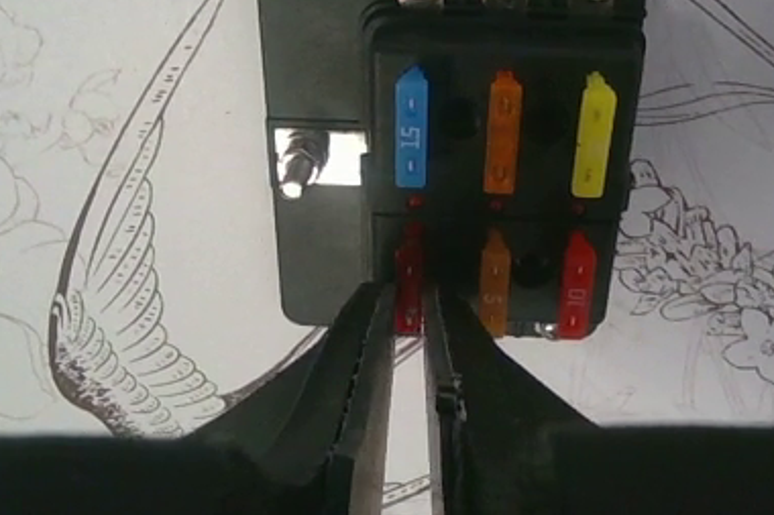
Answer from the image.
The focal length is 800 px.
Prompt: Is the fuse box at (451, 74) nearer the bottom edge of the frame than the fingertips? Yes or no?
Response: no

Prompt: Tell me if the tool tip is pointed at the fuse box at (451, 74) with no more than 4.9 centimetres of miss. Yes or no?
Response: yes

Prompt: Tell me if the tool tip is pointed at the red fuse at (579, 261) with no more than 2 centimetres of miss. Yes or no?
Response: no

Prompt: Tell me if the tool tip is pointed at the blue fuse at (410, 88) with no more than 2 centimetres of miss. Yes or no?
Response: no

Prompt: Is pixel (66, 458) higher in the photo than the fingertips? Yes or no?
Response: no

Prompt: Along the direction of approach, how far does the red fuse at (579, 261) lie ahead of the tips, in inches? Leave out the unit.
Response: 0.3

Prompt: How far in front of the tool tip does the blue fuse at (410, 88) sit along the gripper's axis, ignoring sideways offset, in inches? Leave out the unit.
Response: 0.9

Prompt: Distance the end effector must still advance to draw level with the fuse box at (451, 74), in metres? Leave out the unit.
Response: 0.026

